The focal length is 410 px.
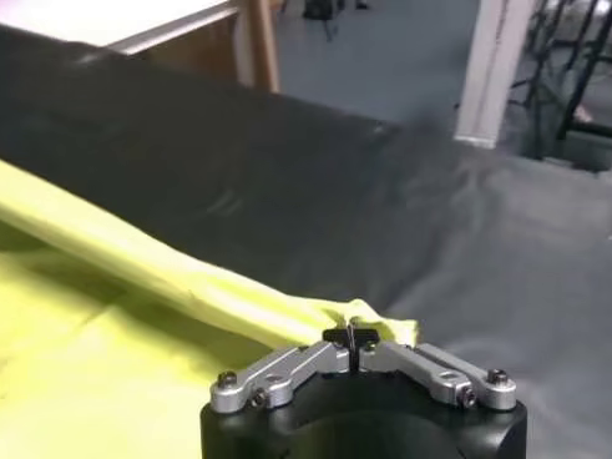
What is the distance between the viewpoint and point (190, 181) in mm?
474

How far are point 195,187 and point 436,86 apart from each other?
7.826 ft

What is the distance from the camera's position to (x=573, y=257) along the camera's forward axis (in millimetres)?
362

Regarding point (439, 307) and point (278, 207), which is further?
point (278, 207)

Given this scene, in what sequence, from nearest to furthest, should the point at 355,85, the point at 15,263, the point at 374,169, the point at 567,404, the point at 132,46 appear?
the point at 567,404
the point at 15,263
the point at 374,169
the point at 132,46
the point at 355,85

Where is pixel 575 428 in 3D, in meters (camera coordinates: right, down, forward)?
(0.177, 0.130, 0.255)

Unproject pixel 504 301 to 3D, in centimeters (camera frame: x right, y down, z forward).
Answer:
(16.5, 6.0, 33.1)

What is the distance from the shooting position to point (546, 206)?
0.414 metres

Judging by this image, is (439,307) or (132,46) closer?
(439,307)

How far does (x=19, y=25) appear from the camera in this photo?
0.952 meters

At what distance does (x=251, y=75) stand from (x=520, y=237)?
1.137m

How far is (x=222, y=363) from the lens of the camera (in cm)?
30.1

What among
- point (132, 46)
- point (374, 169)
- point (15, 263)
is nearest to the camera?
point (15, 263)

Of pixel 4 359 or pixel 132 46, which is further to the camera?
pixel 132 46

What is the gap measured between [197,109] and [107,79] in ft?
0.676

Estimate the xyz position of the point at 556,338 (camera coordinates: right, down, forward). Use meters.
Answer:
(0.194, 0.084, 0.304)

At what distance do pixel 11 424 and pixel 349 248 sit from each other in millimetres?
281

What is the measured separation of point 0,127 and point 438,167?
1.924 ft

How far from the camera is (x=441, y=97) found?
2391 millimetres

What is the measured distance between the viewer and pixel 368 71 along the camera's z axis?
268.0 cm

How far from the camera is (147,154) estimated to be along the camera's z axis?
0.520 m

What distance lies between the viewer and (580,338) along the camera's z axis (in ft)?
0.992

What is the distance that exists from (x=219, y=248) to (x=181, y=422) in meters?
0.160
